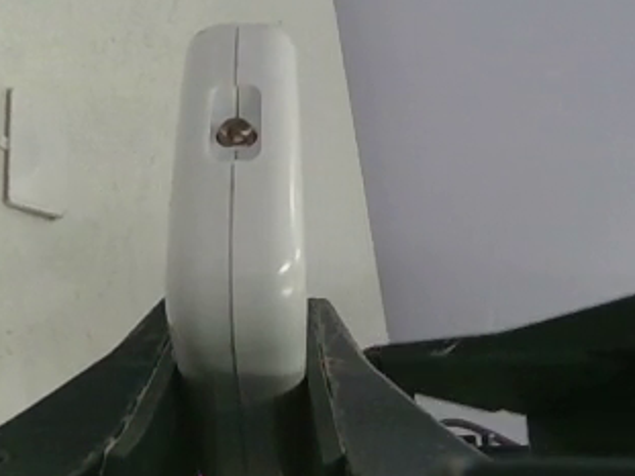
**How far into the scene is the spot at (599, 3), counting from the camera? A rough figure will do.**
77 cm

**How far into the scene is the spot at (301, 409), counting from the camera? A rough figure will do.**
11 cm

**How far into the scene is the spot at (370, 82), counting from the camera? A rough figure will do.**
85 cm

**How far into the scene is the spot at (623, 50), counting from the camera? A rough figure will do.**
77 cm

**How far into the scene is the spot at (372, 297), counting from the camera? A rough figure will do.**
81 cm

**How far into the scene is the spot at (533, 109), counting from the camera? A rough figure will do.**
80 cm

